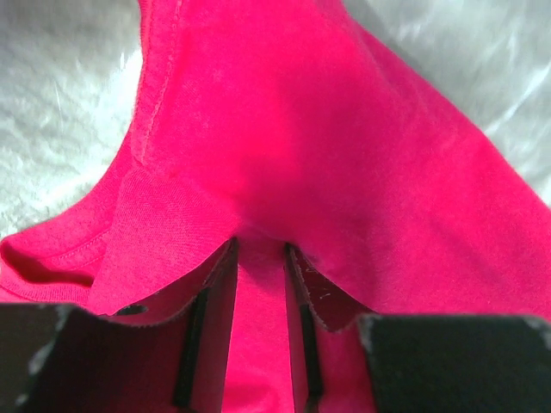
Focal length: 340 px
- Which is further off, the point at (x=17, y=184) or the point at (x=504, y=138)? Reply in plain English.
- That's the point at (x=17, y=184).
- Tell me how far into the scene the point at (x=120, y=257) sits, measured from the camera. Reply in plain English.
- Estimated at 16.4cm.
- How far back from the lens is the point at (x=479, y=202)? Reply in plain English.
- Maybe 13.6cm.
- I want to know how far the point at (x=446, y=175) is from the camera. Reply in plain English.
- It's about 13.3cm away.
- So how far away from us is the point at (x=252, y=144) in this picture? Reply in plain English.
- Its depth is about 13.4cm.
